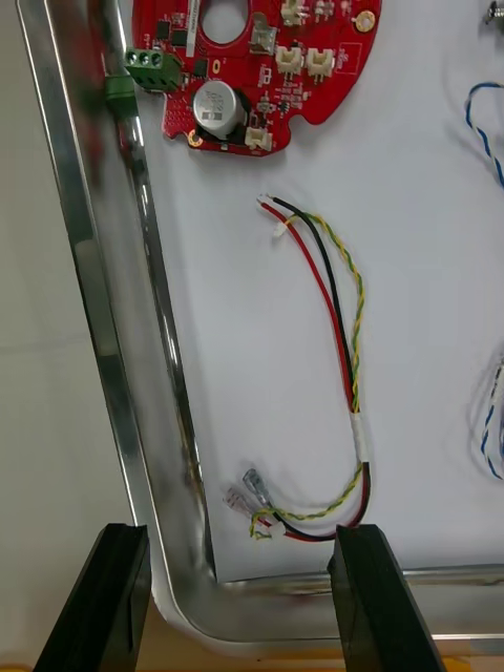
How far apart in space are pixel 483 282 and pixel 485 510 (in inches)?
4.17

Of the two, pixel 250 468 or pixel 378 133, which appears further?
pixel 250 468

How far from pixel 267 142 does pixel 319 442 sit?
0.128 m

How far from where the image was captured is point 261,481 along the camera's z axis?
19.7 centimetres

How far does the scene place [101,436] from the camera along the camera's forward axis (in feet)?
0.669

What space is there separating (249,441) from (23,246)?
0.443ft

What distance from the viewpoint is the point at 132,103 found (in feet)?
0.529

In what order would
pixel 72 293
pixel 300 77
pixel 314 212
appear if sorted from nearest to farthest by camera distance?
pixel 300 77 → pixel 314 212 → pixel 72 293

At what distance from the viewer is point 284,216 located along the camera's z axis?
167mm

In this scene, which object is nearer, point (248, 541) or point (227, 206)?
point (227, 206)

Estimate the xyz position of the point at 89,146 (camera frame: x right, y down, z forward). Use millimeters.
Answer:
(-54, -67, 145)

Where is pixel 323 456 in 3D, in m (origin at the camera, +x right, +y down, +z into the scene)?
(0.037, 0.056, 0.191)

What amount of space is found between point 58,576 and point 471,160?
287 mm

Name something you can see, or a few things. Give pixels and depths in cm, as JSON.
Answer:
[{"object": "round red circuit board", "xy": [315, 85], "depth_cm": 14.3}, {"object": "light table", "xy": [43, 421], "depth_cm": 20.5}]

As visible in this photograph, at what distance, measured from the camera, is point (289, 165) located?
0.533 feet

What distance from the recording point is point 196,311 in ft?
0.592

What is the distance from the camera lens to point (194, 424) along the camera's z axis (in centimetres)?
19.4

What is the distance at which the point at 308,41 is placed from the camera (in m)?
0.140
